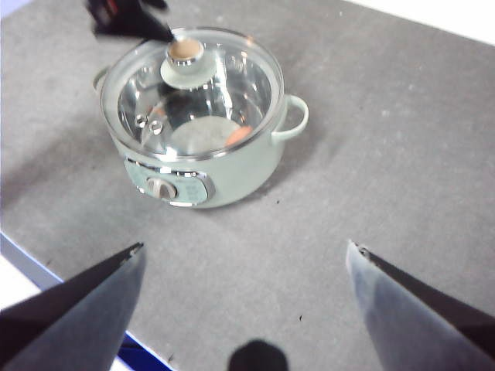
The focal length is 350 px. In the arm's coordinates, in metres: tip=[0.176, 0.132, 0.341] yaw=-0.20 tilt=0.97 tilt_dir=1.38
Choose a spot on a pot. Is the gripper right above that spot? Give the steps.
Pot: pixel (233, 174)
Spot straight below the gripper: (254, 365)
Offset right in the image ≈ -0.027 m
Offset up in the image ≈ 0.203 m
Image right, in the arm's axes = (cos(yaw), sin(yaw)) = (cos(-0.20), sin(-0.20)) = (0.980, -0.199)
Image up, in the arm's axes = (-sin(yaw), cos(yaw)) = (0.199, 0.980)
Move = offset right · image right + offset up · image up = -0.027 · (0.980, -0.199) + 0.203 · (0.199, 0.980) = (0.014, 0.204) m
Target = tip + move = (0.176, 0.132) + (0.014, 0.204) = (0.190, 0.336) m
Length of the move = √(0.014² + 0.204²) = 0.204 m
Lined up (within 0.02 m)? 0.204 ≥ 0.02, so no
